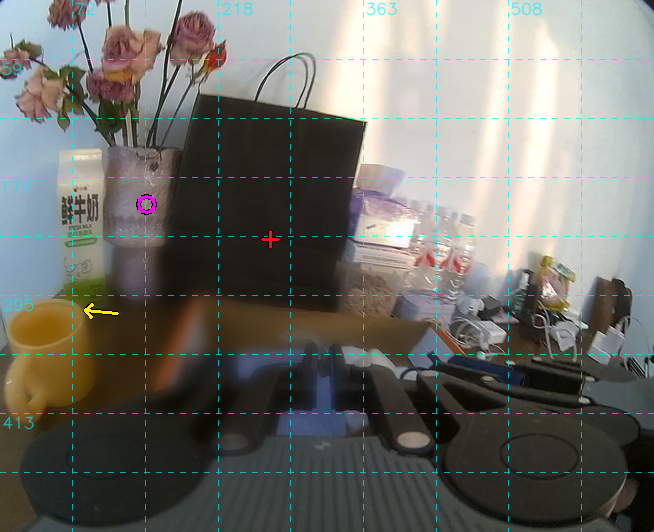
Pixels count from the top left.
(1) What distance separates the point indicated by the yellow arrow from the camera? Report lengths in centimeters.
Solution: Approximately 36.4 centimetres.
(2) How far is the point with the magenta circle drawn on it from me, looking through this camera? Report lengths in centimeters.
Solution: Approximately 38.3 centimetres.
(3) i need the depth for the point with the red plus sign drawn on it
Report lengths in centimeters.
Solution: Approximately 44.9 centimetres.
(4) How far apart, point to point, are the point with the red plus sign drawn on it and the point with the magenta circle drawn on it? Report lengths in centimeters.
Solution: Approximately 19.3 centimetres.
